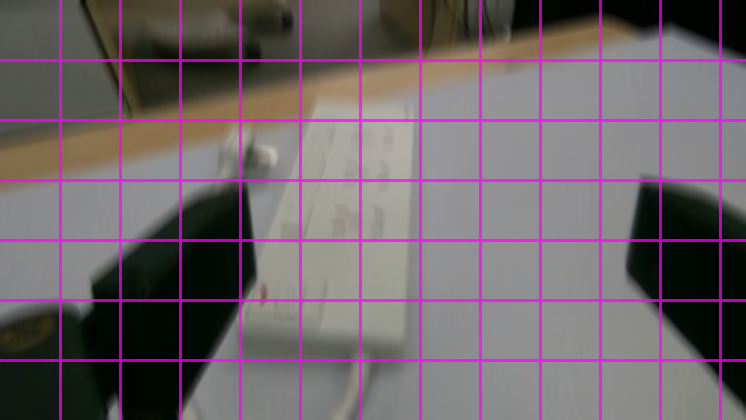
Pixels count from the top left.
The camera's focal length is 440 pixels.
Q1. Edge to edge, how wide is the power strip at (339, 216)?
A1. 0.085 meters.

